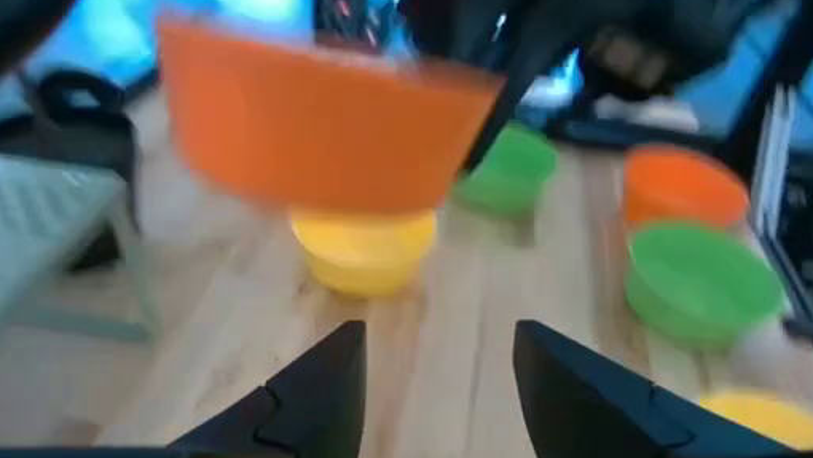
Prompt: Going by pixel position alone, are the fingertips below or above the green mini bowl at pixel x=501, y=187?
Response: Below

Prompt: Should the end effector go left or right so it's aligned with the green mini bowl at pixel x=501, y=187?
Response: Right

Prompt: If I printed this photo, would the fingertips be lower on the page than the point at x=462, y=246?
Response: Yes

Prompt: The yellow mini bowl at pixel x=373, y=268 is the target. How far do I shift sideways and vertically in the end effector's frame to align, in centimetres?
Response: Left by 2.9 centimetres and down by 8.6 centimetres

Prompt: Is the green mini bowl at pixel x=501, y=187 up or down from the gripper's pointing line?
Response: Down

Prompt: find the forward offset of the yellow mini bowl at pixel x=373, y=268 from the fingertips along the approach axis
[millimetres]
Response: 267 millimetres

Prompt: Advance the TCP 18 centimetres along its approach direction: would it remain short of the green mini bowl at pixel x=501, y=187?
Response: Yes

